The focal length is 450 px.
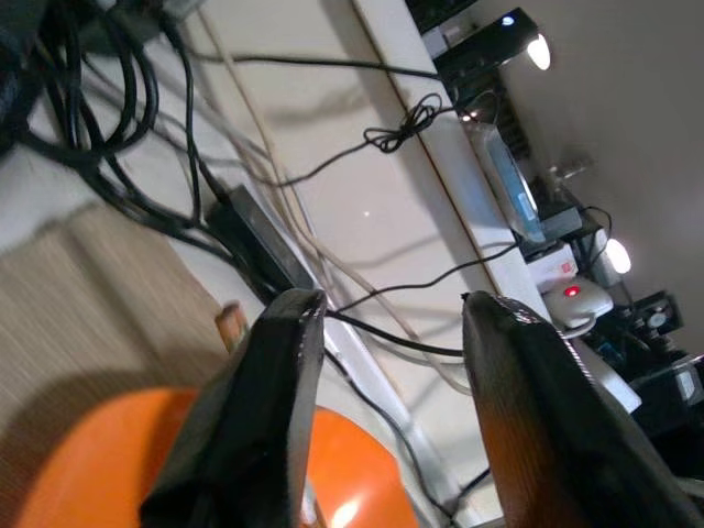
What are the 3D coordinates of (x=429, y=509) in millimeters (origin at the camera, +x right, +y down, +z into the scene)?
(98, 306, 574)

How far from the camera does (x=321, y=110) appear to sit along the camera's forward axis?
1.420 feet

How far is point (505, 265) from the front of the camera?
466 millimetres

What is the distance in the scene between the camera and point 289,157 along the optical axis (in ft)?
1.472

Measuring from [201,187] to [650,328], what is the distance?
30.01 inches

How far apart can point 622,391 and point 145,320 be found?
0.503 m

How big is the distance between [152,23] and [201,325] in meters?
0.243

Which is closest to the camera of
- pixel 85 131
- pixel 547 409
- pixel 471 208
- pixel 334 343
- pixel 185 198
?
pixel 547 409

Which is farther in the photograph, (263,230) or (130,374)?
(263,230)

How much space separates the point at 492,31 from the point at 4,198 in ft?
1.411

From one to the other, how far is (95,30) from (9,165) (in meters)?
0.126

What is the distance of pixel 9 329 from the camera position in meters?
0.185

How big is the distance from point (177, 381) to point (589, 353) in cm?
47.7

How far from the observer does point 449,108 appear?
0.405m

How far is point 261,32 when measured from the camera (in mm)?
400

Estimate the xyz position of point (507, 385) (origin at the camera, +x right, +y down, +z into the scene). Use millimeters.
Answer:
(26, 19, 74)

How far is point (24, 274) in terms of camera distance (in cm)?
20.3

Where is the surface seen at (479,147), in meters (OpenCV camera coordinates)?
(0.116, -0.117, 0.409)

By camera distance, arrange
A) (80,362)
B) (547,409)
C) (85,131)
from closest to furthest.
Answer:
1. (547,409)
2. (80,362)
3. (85,131)

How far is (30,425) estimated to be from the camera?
17.3cm

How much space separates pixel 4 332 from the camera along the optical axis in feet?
0.597

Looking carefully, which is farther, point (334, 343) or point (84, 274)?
point (334, 343)

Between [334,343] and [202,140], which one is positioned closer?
[202,140]
